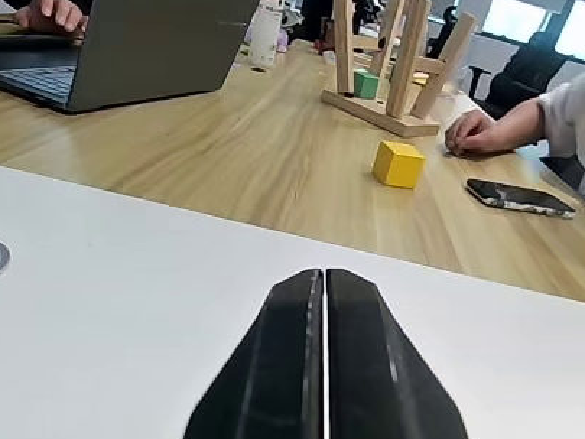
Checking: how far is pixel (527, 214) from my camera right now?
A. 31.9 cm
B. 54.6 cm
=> B
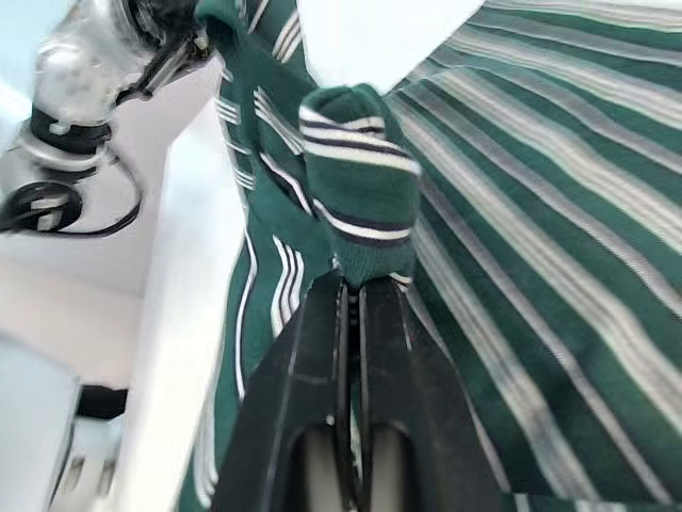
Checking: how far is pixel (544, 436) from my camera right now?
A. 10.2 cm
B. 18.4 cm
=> A
